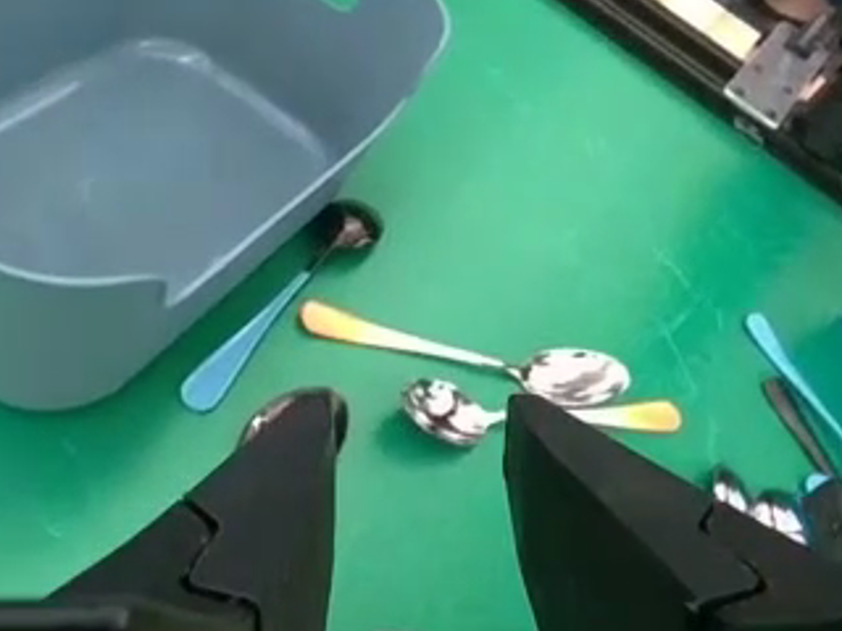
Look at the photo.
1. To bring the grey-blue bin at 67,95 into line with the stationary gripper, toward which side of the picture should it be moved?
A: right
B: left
A
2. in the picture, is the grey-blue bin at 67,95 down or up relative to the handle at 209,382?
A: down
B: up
B
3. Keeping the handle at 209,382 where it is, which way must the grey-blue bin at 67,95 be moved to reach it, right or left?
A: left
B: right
B
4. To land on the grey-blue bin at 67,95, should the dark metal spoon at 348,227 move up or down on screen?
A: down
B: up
B
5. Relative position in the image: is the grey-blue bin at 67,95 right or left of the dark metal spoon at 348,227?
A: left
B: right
A
